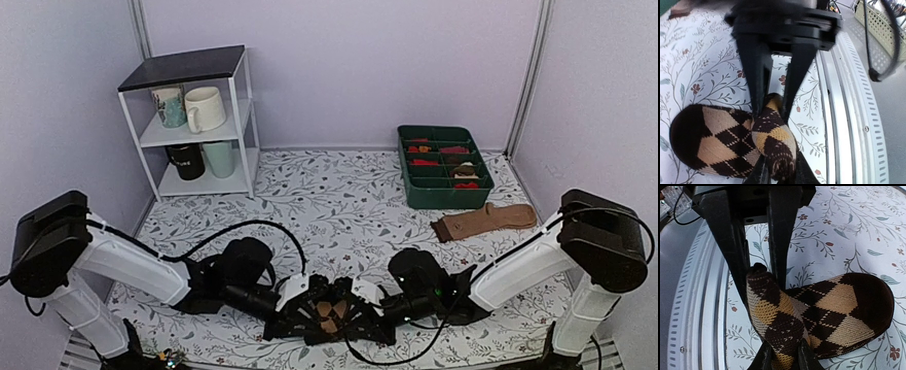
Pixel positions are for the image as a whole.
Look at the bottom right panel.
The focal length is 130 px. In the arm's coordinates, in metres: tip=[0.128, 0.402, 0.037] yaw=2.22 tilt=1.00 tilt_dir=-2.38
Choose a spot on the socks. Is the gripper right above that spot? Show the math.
Socks: at (786, 320)
Spot straight below the gripper: (790, 344)
Gap right in the image ~ 0.006 m, ignoring height (the point only appears left of the landing spot because of the viewpoint)
Gap up in the image ~ 0.013 m
Image right, in the arm's axes = (cos(yaw), sin(yaw)) = (cos(2.22), sin(2.22)) = (-0.605, 0.797)
Image up, in the arm's axes = (-sin(yaw), cos(yaw)) = (-0.797, -0.605)
Move = gap right * image right + gap up * image up = 0.006 * (-0.605, 0.797) + 0.013 * (-0.797, -0.605) = (-0.014, -0.003) m
New position = tip + move = (0.128, 0.402) + (-0.014, -0.003) = (0.114, 0.399) m
Distance to move = sqrt((-0.014)**2 + (-0.003)**2) = 0.014 m
Lined up (within 0.02 m)? 0.014 < 0.02, so yes
